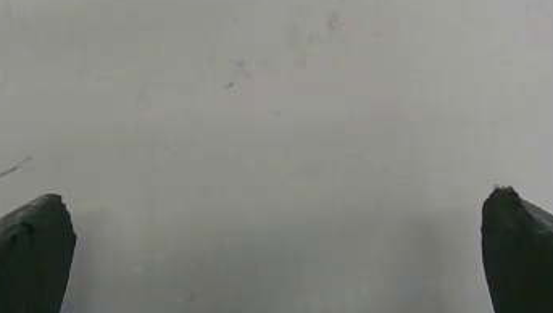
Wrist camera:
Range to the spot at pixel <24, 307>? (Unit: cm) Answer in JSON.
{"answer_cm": 12.2}
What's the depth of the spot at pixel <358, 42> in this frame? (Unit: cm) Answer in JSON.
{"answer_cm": 18.5}
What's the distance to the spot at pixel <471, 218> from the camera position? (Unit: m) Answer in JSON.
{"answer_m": 0.172}
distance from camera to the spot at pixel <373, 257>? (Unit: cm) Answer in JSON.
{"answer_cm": 16.8}
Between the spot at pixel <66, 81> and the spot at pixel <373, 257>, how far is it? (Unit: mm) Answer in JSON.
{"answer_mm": 89}
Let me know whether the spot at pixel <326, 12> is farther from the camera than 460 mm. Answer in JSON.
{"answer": false}
